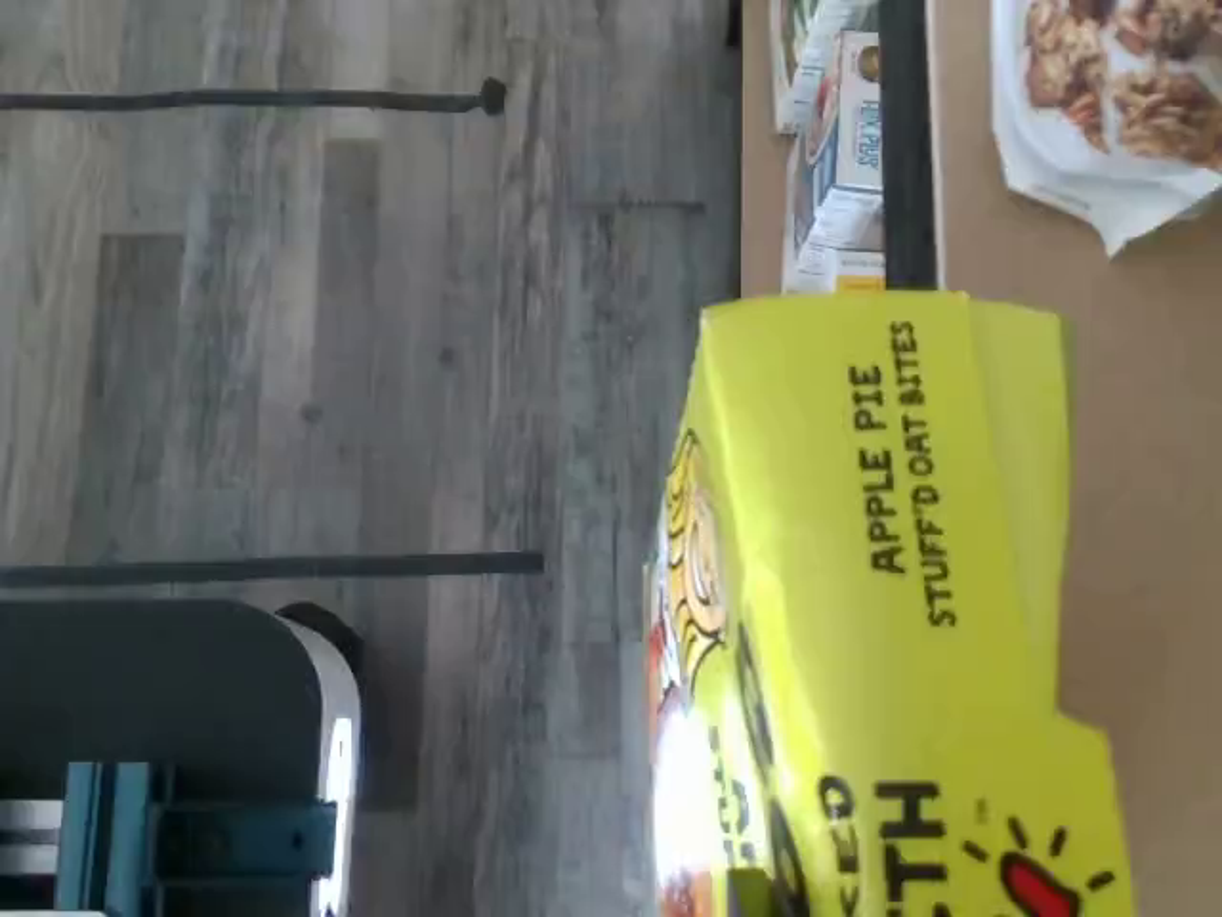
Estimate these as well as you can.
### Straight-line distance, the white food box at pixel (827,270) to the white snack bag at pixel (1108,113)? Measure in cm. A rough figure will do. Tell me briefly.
About 66cm apart.

